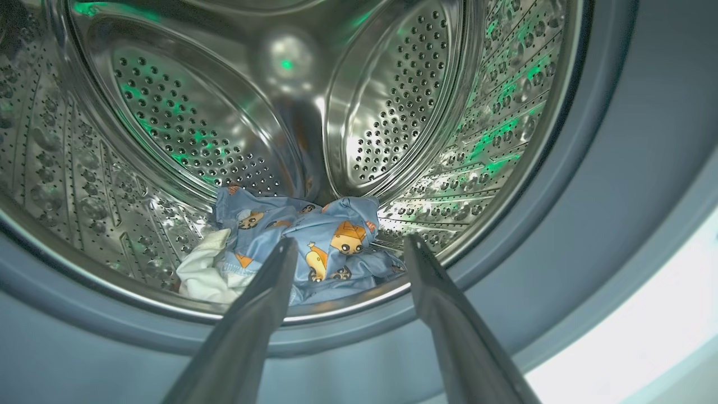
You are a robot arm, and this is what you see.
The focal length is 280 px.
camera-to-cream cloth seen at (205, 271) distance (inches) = 7.6
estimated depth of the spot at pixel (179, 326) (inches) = 5.8
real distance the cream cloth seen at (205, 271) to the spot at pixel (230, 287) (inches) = 0.9
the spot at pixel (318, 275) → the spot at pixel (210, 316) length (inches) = 3.1
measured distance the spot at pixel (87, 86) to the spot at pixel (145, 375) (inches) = 11.5
